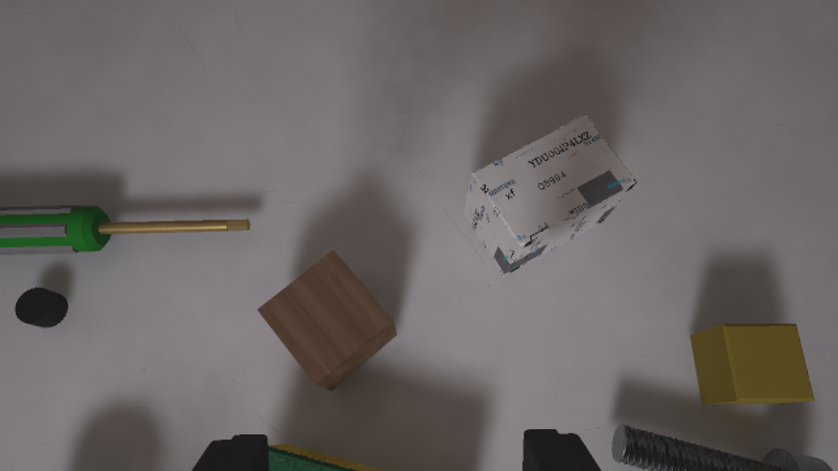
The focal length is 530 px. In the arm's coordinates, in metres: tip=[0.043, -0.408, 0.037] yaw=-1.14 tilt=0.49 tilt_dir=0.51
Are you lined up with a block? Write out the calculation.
Block: pixel (329, 322)
Where the gripper would land: (408, 449)
Error right in the image ≈ -0.031 m
Error up in the image ≈ 0.050 m
Image right, in the arm's axes = (cos(yaw), sin(yaw)) = (cos(-1.14), sin(-1.14)) = (0.418, -0.909)
Image up, in the arm's axes = (-sin(yaw), cos(yaw)) = (0.909, 0.418)
Move = error right × image right + error up × image up = -0.031 × (0.418, -0.909) + 0.050 × (0.909, 0.418) = (0.032, 0.049) m
Goal = tip + move = (0.043, -0.408) + (0.032, 0.049) = (0.075, -0.359) m
Distance to move = √(0.032² + 0.049²) = 0.059 m
Lined up (within 0.02 m)? 0.059 ≥ 0.02, so no
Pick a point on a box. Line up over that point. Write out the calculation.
Box: pixel (545, 194)
Where the gripper would land: (408, 449)
Error right in the image ≈ 0.060 m
Error up in the image ≈ 0.102 m
Image right, in the arm's axes = (cos(yaw), sin(yaw)) = (cos(-1.14), sin(-1.14)) = (0.418, -0.909)
Image up, in the arm's axes = (-sin(yaw), cos(yaw)) = (0.909, 0.418)
Move = error right × image right + error up × image up = 0.060 × (0.418, -0.909) + 0.102 × (0.909, 0.418) = (0.118, -0.012) m
Goal = tip + move = (0.043, -0.408) + (0.118, -0.012) = (0.161, -0.420) m
Distance to move = √(0.118² + (-0.012)²) = 0.119 m
Lined up to begin with (within 0.02 m)? 0.119 ≥ 0.02, so no
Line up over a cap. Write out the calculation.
Cap: pixel (41, 308)
Where the gripper would land: (408, 449)
Error right in the image ≈ -0.172 m
Error up in the image ≈ 0.065 m
Image right, in the arm's axes = (cos(yaw), sin(yaw)) = (cos(-1.14), sin(-1.14)) = (0.418, -0.909)
Image up, in the arm's axes = (-sin(yaw), cos(yaw)) = (0.909, 0.418)
Move = error right × image right + error up × image up = -0.172 × (0.418, -0.909) + 0.065 × (0.909, 0.418) = (-0.013, 0.184) m
Goal = tip + move = (0.043, -0.408) + (-0.013, 0.184) = (0.030, -0.224) m
Distance to move = √((-0.013)² + 0.184²) = 0.184 m
Lined up to begin with (within 0.02 m)? 0.184 ≥ 0.02, so no
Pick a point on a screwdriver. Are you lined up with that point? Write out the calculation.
Screwdriver: pixel (83, 229)
Where the gripper would land: (408, 449)
Error right in the image ≈ -0.153 m
Error up in the image ≈ 0.100 m
Image right, in the arm's axes = (cos(yaw), sin(yaw)) = (cos(-1.14), sin(-1.14)) = (0.418, -0.909)
Image up, in the arm's axes = (-sin(yaw), cos(yaw)) = (0.909, 0.418)
Move = error right × image right + error up × image up = -0.153 × (0.418, -0.909) + 0.100 × (0.909, 0.418) = (0.027, 0.181) m
Goal = tip + move = (0.043, -0.408) + (0.027, 0.181) = (0.070, -0.227) m
Distance to move = √(0.027² + 0.181²) = 0.183 m
Lined up (within 0.02 m)? 0.183 ≥ 0.02, so no
